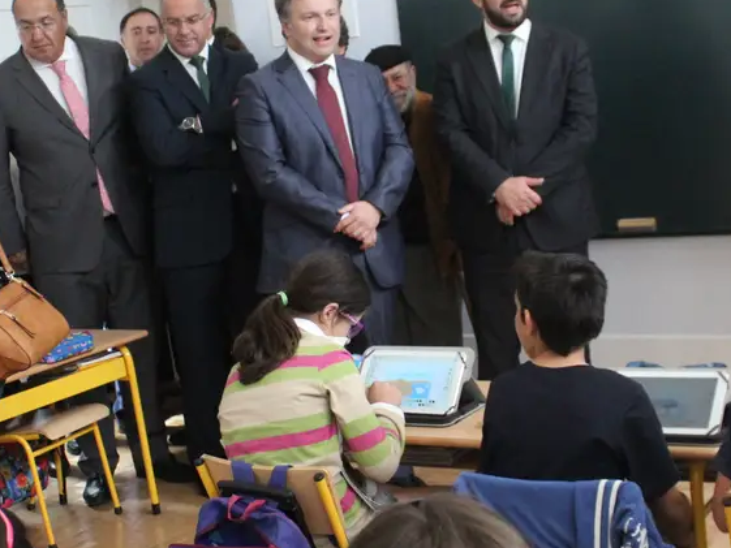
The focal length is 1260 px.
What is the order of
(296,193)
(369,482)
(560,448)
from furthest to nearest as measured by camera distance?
(296,193) > (369,482) > (560,448)

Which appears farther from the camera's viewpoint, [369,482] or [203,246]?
[203,246]

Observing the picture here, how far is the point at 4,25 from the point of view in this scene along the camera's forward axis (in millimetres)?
6589

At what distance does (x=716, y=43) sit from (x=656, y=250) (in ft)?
2.74

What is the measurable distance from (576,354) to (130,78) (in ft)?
8.06

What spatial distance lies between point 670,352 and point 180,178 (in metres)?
2.06

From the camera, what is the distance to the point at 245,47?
560 cm

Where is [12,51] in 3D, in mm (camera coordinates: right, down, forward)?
(-1901, -1200, 6679)

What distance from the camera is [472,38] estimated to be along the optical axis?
429 cm

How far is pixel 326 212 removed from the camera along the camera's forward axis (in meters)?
4.04

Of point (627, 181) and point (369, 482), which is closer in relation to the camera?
point (369, 482)

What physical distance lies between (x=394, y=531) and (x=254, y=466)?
143cm

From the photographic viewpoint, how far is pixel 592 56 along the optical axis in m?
4.90

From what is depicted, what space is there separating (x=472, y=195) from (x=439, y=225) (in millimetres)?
483

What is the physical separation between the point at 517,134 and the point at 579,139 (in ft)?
0.65

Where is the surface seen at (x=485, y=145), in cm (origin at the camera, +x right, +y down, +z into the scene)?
(40, -44, 428)

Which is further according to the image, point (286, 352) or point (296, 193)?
point (296, 193)

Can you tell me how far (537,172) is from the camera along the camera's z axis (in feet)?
13.8

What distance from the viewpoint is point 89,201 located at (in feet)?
14.8

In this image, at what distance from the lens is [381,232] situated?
13.8 ft

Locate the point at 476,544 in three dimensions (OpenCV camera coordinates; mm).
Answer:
(98, 240, 1121)

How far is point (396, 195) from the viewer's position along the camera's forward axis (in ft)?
13.7

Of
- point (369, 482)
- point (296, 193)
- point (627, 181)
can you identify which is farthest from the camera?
point (627, 181)
